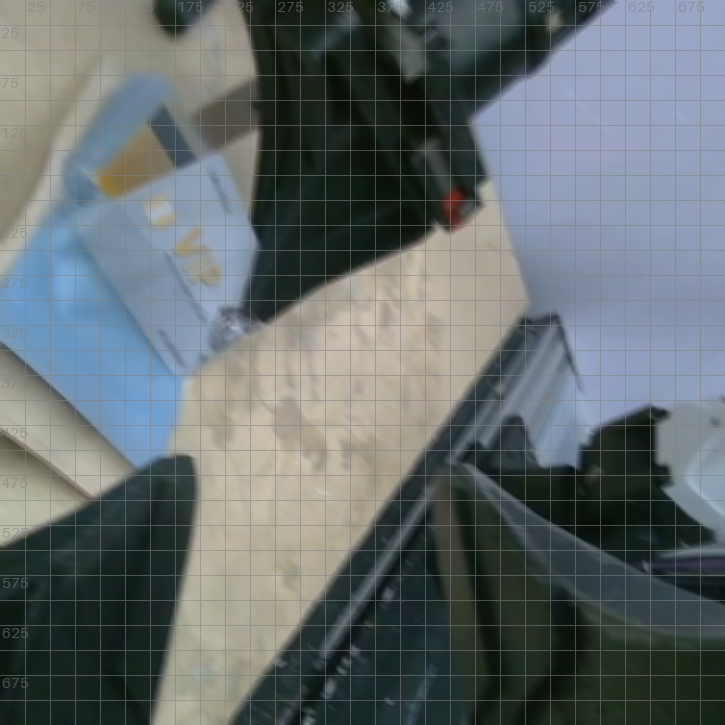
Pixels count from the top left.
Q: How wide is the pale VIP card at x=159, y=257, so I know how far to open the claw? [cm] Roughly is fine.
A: Probably around 5 centimetres.
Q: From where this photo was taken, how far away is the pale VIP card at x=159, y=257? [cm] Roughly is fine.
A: Its depth is about 23 centimetres.
